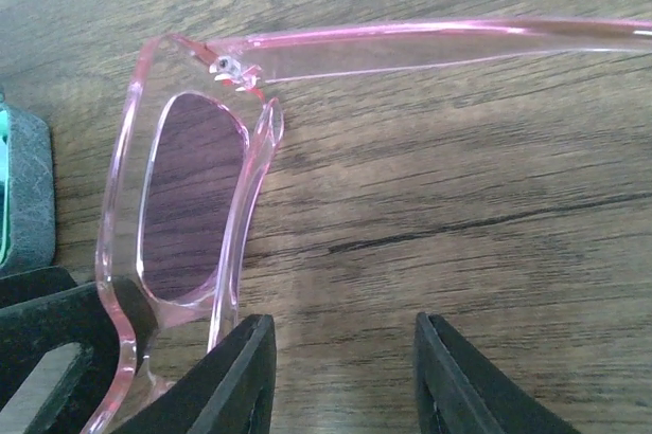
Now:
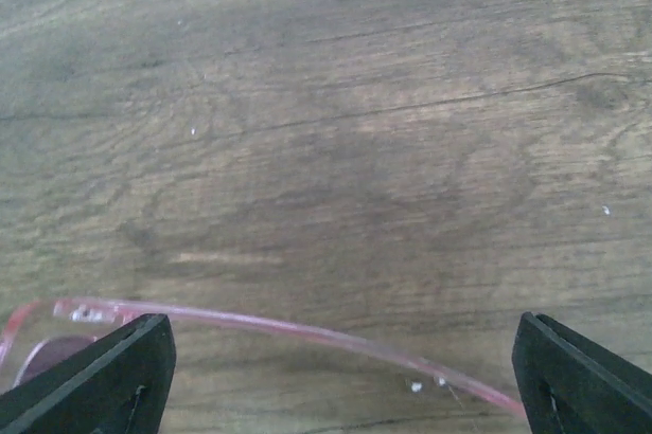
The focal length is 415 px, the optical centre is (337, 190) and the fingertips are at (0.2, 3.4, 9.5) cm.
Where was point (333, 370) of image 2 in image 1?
[536, 142]
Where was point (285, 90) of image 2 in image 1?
out of view
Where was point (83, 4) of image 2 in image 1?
out of view
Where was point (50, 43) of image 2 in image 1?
out of view
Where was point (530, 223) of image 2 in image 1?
out of view
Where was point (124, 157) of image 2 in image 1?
out of view
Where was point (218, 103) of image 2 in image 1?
out of view
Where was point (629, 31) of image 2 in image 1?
out of view
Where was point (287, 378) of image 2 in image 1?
[471, 157]
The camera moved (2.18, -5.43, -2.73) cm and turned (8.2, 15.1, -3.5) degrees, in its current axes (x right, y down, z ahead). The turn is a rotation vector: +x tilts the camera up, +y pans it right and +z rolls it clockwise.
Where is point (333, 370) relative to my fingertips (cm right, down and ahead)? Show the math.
Match in image 1: (536, 142)
Lens distortion: small
Without the rotation = (536, 142) rotated by (-8.2, -15.1, 3.5) degrees = (414, 211)
Shift in y = 211 - 370 = -159 px
Pixels from centre = 211 - 190 = 21 px
Depth = (focal length * move down - pixels from centre * move ahead) / shift = (415 * (-5.43) - 21 * (-2.73)) / (-159) = (-2253.45 - (-57.33)) / (-159) = -2196.12 / (-159) = 13.8 cm
Right of the camera = (x - centre x) * depth / focal length = (333 - 337) * 13.8 / 415 = -0.1 cm
Down from the camera = (y - centre y) * depth / focal length = (370 - 190) * 13.8 / 415 = 6.0 cm
From the fingertips = (right, down, depth) - fingertips = (-0.1, 6.0, 13.8) - (0.2, 3.4, 9.5) = (-0.3, 2.6, 4.3) cm
Is that point where the fingertips would close? no
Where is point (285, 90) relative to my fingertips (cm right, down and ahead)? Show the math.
Match in image 1: out of view, so can't triangulate
Depth by eye ≈ 17.6 cm
Right of the camera = (x - centre x) * depth / focal length = (285 - 337) * 17.6 / 415 = -2.2 cm
Down from the camera = (y - centre y) * depth / focal length = (90 - 190) * 17.6 / 415 = -4.2 cm
From the fingertips = (right, down, depth) - fingertips = (-2.2, -4.2, 17.6) - (0.2, 3.4, 9.5) = (-2.4, -7.6, 8.1) cm
Is that point where the fingertips would close? no
